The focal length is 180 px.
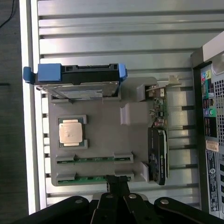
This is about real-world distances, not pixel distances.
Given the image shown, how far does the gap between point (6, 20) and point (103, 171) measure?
134.2cm

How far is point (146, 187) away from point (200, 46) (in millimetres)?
312

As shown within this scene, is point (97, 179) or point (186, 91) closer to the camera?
point (97, 179)

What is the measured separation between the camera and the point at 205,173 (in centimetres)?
36.1

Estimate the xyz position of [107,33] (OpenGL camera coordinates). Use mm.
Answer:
(-10, 161, -378)

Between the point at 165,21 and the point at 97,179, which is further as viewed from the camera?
the point at 165,21

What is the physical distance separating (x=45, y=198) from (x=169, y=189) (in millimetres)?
249

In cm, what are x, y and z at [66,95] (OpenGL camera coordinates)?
(-7.3, 2.6, -29.8)

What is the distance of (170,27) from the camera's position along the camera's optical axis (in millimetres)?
384

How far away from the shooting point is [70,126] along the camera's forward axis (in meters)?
0.345

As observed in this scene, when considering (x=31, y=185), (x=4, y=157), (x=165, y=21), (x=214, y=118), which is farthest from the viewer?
(x=4, y=157)

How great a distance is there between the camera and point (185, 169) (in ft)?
1.231

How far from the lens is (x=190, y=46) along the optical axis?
15.12 inches

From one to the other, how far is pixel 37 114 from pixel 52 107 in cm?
3.4

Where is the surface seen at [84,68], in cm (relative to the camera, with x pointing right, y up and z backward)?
(-3.3, 5.1, -21.6)

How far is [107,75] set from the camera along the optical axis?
0.216 m

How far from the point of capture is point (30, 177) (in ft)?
1.180

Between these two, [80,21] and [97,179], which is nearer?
[97,179]

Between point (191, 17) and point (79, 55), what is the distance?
24.9cm

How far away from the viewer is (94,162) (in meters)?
0.342

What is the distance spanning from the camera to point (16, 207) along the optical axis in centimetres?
116.2

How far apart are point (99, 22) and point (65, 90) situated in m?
0.205

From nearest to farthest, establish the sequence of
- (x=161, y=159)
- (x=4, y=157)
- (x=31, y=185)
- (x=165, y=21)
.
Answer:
1. (x=161, y=159)
2. (x=31, y=185)
3. (x=165, y=21)
4. (x=4, y=157)
